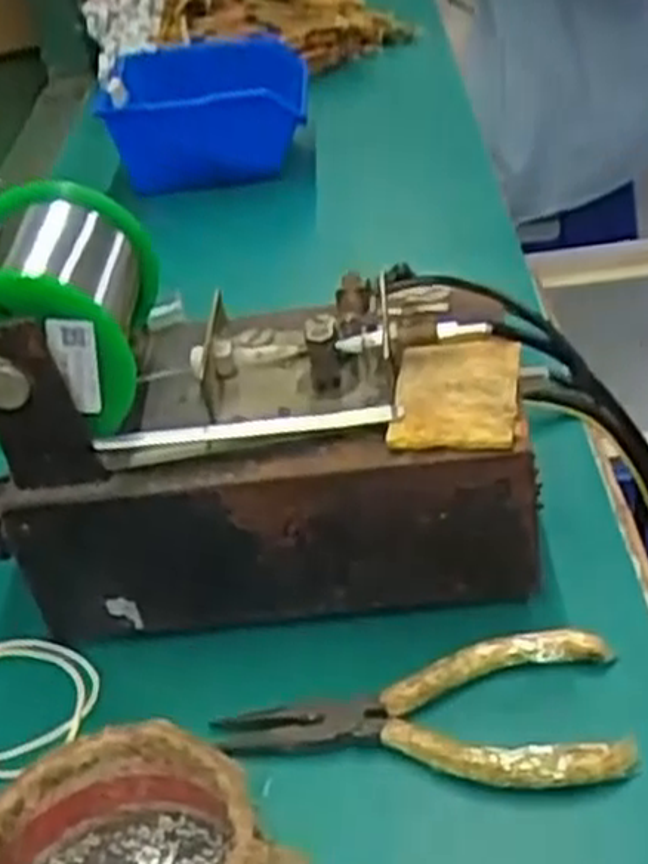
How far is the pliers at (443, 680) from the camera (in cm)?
36.0
